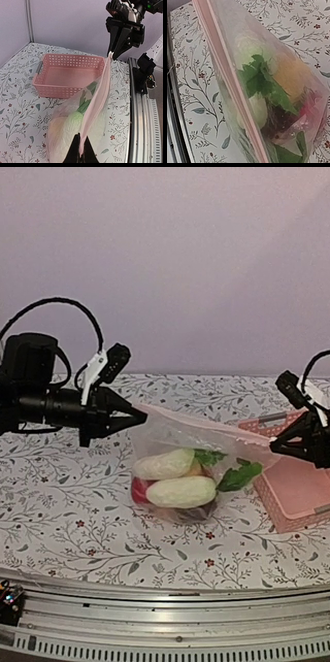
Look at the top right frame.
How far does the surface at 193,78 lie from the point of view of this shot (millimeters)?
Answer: around 474 millimeters
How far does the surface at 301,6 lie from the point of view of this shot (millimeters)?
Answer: around 535 millimeters
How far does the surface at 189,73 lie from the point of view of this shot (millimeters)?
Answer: around 487 millimeters
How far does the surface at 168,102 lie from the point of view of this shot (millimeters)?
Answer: around 454 millimeters
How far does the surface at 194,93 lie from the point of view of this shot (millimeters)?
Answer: around 448 millimeters
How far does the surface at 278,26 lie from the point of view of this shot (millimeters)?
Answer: around 505 millimeters
